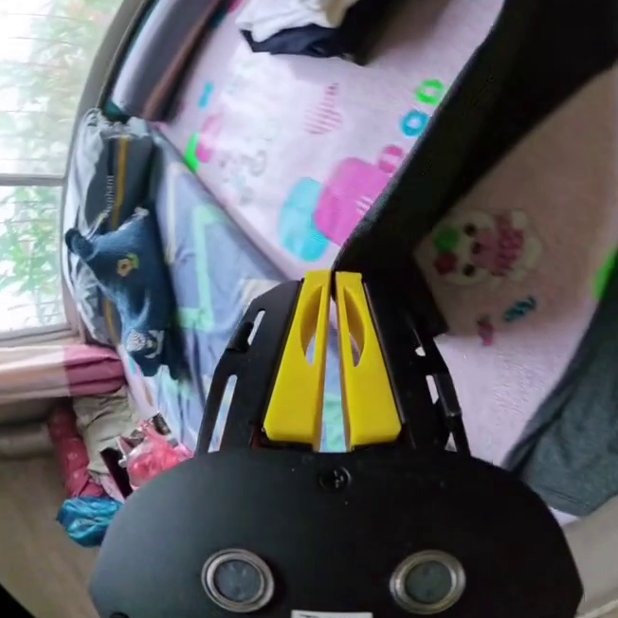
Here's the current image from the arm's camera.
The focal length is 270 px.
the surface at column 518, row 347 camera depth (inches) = 10.0
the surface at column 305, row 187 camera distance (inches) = 15.9
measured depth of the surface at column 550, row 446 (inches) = 9.1
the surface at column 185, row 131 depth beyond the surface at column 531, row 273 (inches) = 16.2
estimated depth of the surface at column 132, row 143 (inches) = 23.9
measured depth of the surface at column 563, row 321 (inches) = 8.4
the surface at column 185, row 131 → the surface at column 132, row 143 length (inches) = 6.7
